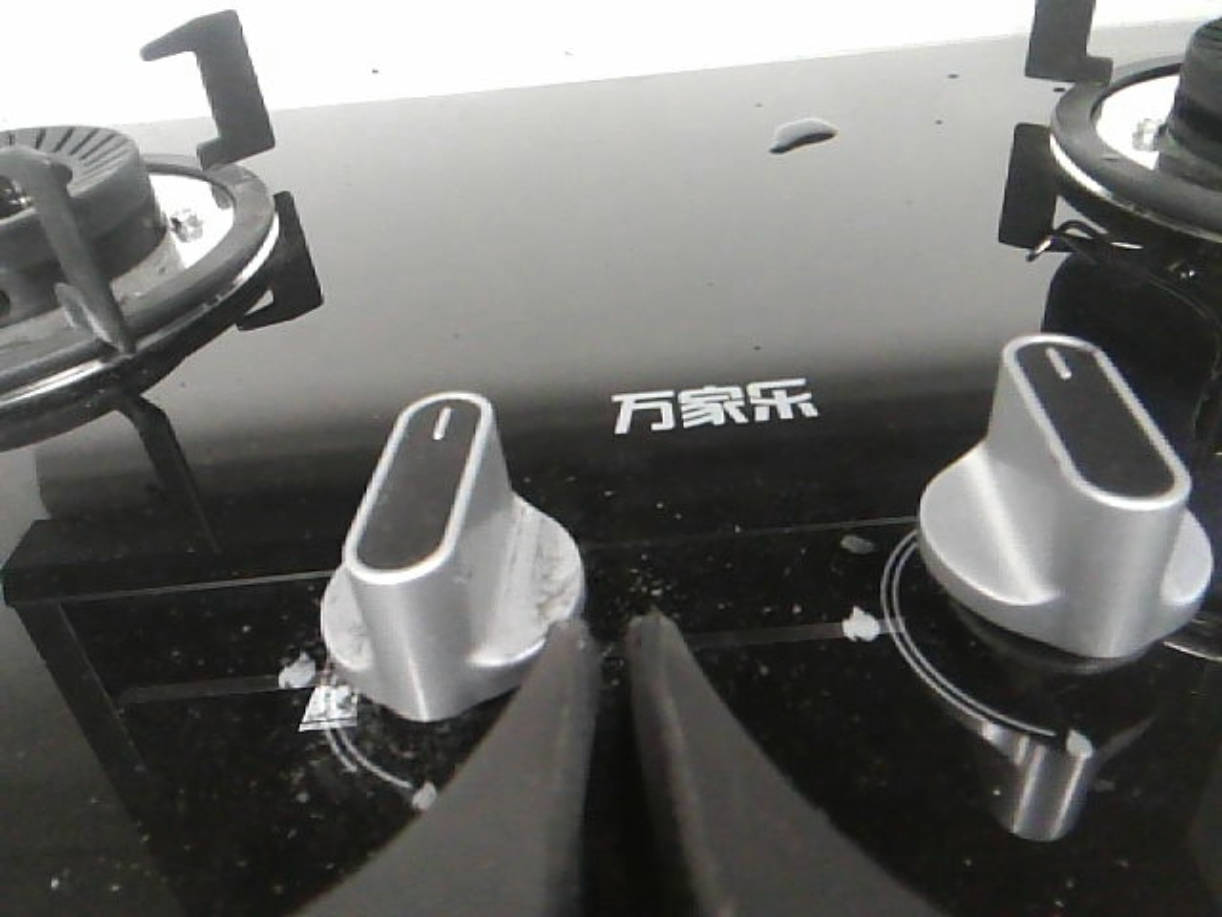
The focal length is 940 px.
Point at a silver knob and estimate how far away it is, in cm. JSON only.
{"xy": [451, 583], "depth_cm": 13.9}
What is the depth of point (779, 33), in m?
0.526
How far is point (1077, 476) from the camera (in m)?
0.137
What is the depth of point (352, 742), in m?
0.161
